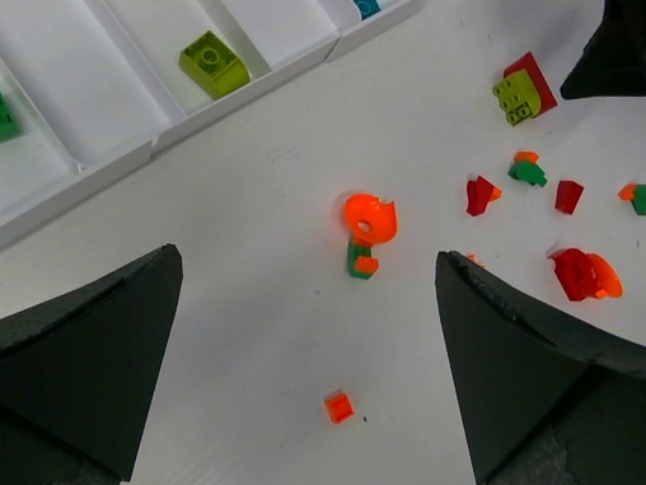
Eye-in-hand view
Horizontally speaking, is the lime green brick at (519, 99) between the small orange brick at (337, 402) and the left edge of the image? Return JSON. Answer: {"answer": "no"}
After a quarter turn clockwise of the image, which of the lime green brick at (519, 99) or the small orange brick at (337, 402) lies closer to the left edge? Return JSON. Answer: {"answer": "the small orange brick"}
